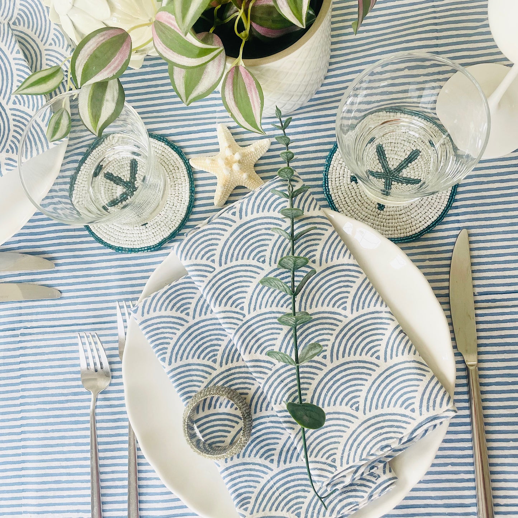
**Question:** I need the actual distance from the beaded napkin ring near x=195, y=436 to the beaded coaster near x=378, y=212, not the on-screen one. In cm, please.
**Answer:** Roughly 21.6cm.

**Question:** distance from the blue wave print napkin near x=342, y=322 to the glass rim near x=431, y=58, in cm?
**Answer:** roughly 19.4cm

**Question:** Along the viewing direction, how far away is the point at x=89, y=438, in cm?
**Answer:** Its depth is about 56.3cm.

**Question:** Camera distance of the beaded coaster near x=378, y=212, in cm?
**Answer:** The beaded coaster near x=378, y=212 sits about 52.8cm away.

**Question:** From where this photo was taken, how far away is the beaded napkin ring, in cm?
**Answer:** Maybe 49.3cm.

**Question:** Which of these is closer to the viewer: the point at x=136, y=169 or the eucalyptus sprig?
**Answer:** It looks like the eucalyptus sprig is nearer.

**Question:** How far away does the glass rim near x=431, y=58 sit from the point where this was shot, in cm?
**Answer:** 47.1cm from the camera.

**Question:** Based on this photo, what's the distance between the eucalyptus sprig near x=293, y=316 and the point at x=89, y=438, in cm?
**Answer:** About 22.0cm apart.

